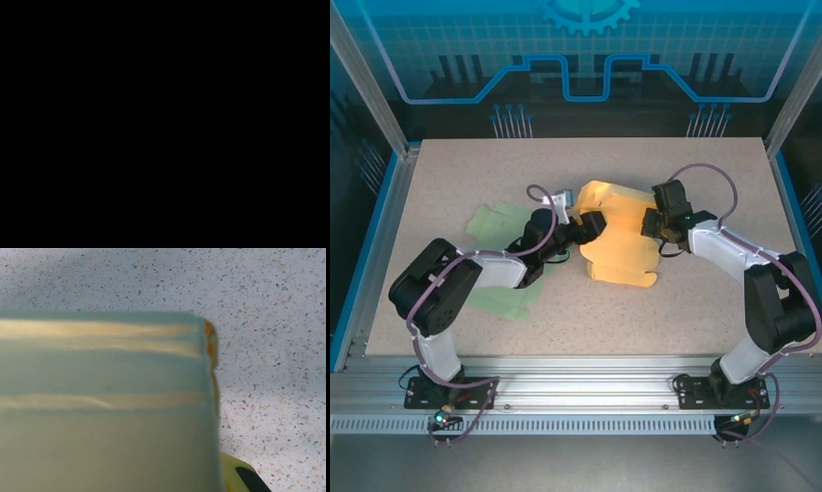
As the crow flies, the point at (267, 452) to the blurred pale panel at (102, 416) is 5.2in.
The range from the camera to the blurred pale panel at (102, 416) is 5.2in.
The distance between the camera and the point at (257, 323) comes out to 7.0in.
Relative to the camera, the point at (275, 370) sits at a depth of 6.6in.
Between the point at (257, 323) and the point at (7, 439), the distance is 8.2in.
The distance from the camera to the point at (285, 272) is 7.1in.
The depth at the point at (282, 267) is 7.1in.
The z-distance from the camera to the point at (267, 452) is 6.2in.
